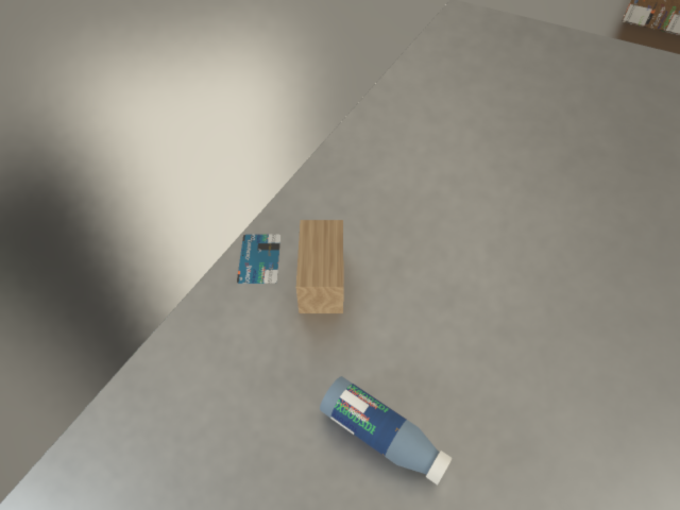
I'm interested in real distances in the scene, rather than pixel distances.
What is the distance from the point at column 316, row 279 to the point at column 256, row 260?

128 mm

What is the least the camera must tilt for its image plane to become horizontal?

38 degrees

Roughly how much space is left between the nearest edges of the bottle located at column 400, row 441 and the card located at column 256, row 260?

173 mm

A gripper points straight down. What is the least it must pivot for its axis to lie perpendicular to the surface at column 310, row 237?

0 degrees

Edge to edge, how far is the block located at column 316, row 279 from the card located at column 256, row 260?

32 mm

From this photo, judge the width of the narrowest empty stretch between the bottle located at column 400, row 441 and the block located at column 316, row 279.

99 mm

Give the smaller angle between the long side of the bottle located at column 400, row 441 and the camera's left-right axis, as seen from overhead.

36 degrees

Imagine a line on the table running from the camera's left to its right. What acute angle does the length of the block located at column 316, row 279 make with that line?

90 degrees

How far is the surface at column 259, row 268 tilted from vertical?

90 degrees

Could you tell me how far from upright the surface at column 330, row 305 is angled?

0 degrees

